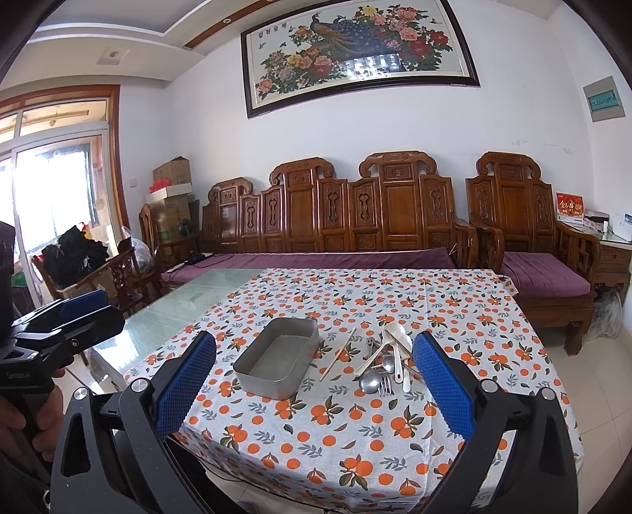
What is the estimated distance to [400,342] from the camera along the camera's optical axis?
1.593 feet

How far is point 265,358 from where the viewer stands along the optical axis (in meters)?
0.524

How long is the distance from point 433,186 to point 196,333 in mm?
1513

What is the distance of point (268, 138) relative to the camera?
175.2 cm

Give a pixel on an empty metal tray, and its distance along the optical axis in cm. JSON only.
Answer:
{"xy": [279, 361], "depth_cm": 51.0}

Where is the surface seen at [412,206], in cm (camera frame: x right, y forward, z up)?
(62.7, 145.0, 38.8)

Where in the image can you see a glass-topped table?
(177, 308)

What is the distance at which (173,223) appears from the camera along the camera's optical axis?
6.406 feet

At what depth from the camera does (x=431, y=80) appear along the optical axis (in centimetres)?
114.6

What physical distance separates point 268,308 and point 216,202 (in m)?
1.691

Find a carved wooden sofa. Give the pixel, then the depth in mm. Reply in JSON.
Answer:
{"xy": [355, 214], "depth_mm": 1603}

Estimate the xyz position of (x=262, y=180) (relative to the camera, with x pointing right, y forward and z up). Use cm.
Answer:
(-43.1, 189.8, 71.4)

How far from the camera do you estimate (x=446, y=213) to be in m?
1.366

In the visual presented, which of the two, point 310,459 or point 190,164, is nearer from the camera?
point 310,459

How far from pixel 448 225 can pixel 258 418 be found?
1471 millimetres

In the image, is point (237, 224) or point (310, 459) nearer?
point (310, 459)

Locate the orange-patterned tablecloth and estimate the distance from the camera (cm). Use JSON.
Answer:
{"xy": [355, 446], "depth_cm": 29.0}

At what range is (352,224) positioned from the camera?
161.9 centimetres

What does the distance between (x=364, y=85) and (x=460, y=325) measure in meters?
1.634

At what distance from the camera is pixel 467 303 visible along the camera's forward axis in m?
0.608

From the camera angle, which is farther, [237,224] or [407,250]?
[237,224]
